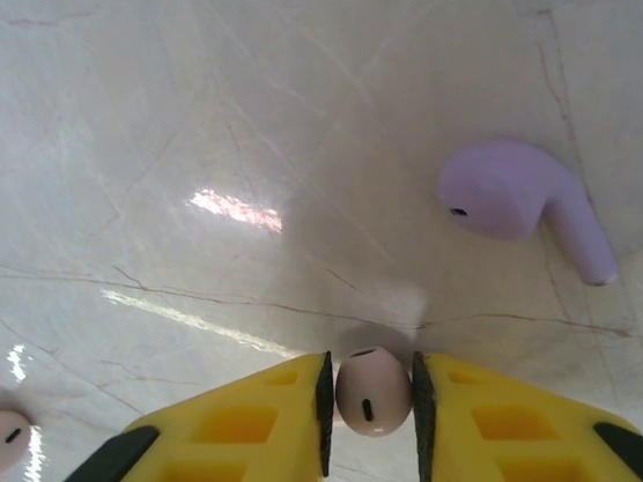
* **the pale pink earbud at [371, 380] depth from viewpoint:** 8.7cm
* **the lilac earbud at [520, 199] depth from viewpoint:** 6.4cm
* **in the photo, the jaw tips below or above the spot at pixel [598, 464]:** above
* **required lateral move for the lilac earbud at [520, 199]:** right
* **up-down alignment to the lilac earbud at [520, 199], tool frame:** up by 4.5cm
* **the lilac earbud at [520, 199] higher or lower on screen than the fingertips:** higher
